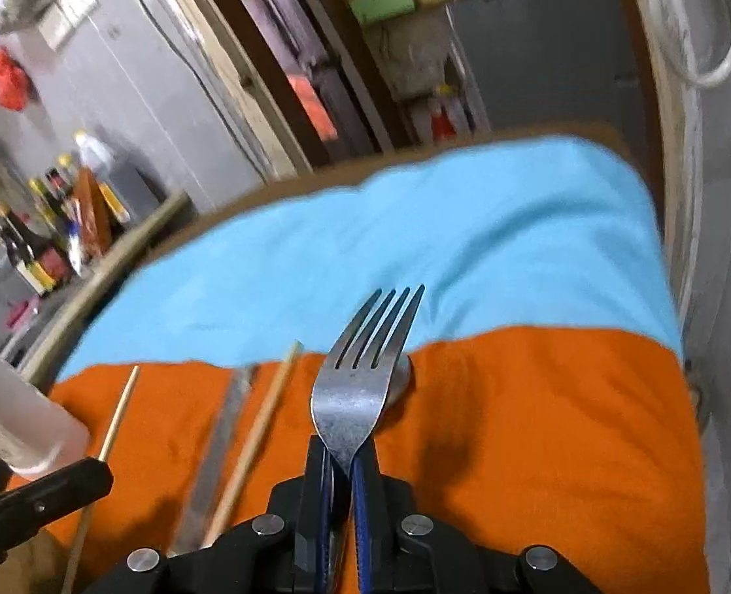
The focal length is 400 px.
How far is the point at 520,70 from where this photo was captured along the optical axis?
780 millimetres

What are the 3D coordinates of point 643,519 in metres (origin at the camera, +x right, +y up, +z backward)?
(0.094, -0.068, -0.093)

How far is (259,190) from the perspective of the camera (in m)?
0.42

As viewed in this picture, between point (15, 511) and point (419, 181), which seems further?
point (419, 181)

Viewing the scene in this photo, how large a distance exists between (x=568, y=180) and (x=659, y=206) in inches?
26.12

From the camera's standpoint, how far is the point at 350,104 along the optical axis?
125.0 cm

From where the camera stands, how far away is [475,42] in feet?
2.48

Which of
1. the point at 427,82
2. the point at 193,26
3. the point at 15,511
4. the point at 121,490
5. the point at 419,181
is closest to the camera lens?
the point at 15,511

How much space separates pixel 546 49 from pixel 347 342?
3.088 feet

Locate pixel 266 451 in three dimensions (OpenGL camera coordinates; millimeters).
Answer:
(-46, -71, -173)

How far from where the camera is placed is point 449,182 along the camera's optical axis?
24.5 cm

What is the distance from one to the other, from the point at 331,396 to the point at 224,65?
67.7cm

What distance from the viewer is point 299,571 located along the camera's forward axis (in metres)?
0.06

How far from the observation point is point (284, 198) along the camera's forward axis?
346mm

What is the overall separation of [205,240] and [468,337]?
0.27 metres

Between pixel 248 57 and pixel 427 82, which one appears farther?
pixel 427 82

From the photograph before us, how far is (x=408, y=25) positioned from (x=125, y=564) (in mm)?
1932

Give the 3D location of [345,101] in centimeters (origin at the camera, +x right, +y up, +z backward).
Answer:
(-5.6, 66.3, -124.3)

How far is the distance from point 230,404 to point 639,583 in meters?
0.21

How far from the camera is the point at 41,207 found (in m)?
0.72

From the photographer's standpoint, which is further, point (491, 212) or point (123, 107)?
point (123, 107)

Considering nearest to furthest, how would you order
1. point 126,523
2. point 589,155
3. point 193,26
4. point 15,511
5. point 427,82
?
1. point 15,511
2. point 126,523
3. point 589,155
4. point 193,26
5. point 427,82

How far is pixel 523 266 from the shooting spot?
192mm
